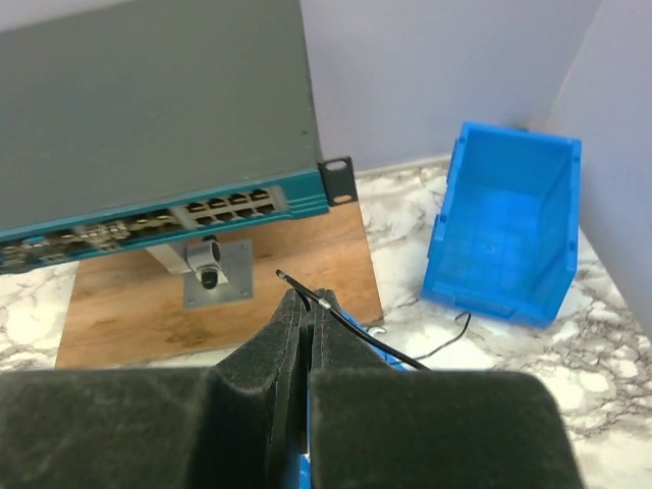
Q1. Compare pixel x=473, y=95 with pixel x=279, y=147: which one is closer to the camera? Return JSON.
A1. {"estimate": "pixel x=279, y=147"}

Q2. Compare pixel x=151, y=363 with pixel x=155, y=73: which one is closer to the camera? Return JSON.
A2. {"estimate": "pixel x=155, y=73"}

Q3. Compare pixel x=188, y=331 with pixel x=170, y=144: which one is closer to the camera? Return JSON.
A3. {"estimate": "pixel x=170, y=144"}

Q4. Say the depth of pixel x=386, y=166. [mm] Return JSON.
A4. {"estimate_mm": 672}

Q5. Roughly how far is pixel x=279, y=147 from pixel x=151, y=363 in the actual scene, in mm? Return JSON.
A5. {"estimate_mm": 402}

